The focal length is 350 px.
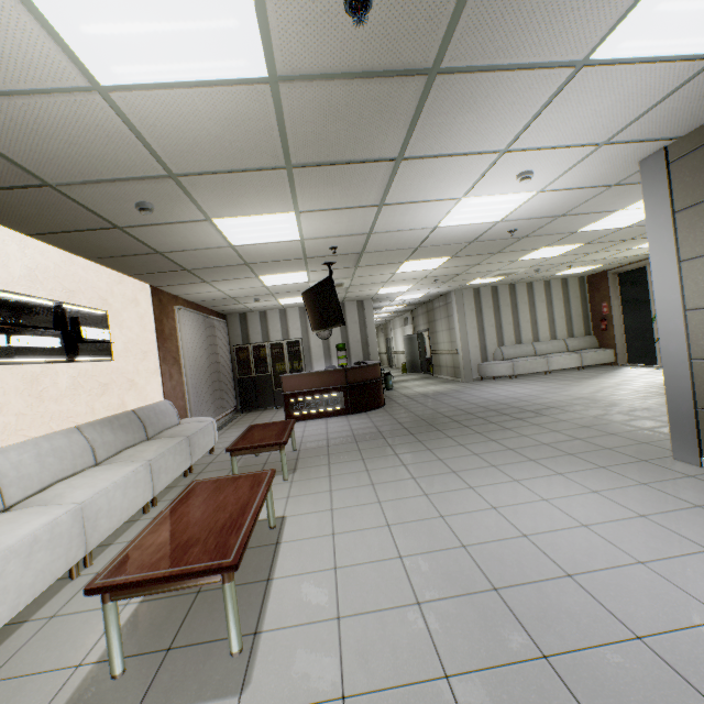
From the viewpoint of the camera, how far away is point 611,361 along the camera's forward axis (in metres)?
12.1

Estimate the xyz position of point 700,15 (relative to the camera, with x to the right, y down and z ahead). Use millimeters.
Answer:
(2013, -1943, 2035)

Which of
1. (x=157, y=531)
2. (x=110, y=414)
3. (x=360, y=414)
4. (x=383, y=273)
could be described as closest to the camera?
(x=157, y=531)

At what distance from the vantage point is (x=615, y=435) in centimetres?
491

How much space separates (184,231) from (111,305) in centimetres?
210

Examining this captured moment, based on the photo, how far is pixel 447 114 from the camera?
2658mm

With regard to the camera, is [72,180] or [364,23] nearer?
[364,23]

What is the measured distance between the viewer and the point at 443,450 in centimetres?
513

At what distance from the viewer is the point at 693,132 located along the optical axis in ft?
10.9

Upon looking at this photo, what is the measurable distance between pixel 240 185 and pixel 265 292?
5.47 m

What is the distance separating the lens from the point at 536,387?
9570 mm

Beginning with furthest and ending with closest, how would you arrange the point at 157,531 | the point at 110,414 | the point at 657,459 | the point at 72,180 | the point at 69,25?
the point at 110,414, the point at 657,459, the point at 72,180, the point at 157,531, the point at 69,25

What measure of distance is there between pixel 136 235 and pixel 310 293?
309cm

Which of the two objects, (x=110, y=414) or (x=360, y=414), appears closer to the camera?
(x=110, y=414)

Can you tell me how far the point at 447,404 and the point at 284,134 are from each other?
24.0 feet

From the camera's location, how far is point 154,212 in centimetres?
370

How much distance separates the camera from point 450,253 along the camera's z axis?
7.02 m

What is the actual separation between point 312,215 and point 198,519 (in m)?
3.40

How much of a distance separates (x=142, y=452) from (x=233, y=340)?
7.66 m

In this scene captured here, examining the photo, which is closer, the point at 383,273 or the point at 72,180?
the point at 72,180

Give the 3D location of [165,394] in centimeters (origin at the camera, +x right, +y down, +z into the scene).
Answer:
(-358, 81, 676)

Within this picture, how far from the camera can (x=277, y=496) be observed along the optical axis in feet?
13.6

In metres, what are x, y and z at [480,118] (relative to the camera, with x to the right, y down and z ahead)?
(1.00, -1.82, 2.75)
